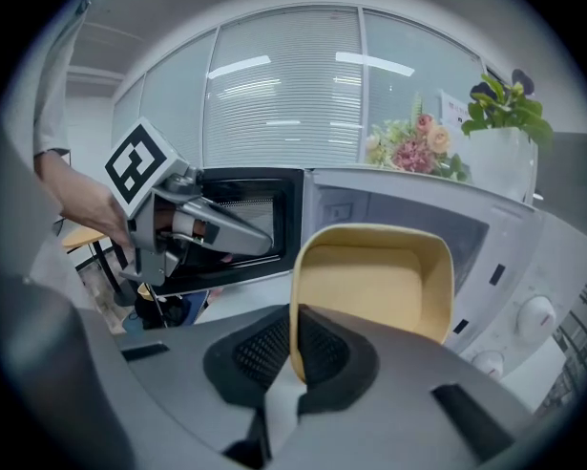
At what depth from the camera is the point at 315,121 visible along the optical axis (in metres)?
0.699

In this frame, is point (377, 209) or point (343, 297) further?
point (377, 209)

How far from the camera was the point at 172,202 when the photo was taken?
0.363ft

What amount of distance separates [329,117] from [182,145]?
1.050 metres

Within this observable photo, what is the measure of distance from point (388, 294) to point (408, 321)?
0.165ft

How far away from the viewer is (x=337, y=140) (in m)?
0.715

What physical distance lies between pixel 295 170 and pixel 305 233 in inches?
5.45

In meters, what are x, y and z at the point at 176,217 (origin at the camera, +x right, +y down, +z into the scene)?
(-0.111, -0.016, 0.115)

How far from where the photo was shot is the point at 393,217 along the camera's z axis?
0.383 metres

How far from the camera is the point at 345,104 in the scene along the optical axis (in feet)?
2.035

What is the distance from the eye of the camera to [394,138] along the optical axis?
0.181m

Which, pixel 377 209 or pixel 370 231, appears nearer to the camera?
pixel 370 231

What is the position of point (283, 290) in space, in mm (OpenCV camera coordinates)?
(-21, 124, 308)

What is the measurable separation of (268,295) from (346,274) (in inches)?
8.24

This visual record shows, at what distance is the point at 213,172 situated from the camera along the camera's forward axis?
0.670 feet

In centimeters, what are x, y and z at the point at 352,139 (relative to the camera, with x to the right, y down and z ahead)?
(33.4, -54.1, 69.3)

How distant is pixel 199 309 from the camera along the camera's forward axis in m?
0.573

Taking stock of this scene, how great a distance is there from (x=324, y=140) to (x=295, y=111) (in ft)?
0.837

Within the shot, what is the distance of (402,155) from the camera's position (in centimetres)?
16.9

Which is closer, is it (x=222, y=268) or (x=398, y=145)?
(x=398, y=145)

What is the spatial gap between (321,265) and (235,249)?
90 mm

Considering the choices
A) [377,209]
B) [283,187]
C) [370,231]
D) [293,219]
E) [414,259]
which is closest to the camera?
[370,231]

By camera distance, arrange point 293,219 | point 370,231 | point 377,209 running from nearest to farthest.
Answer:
1. point 370,231
2. point 293,219
3. point 377,209
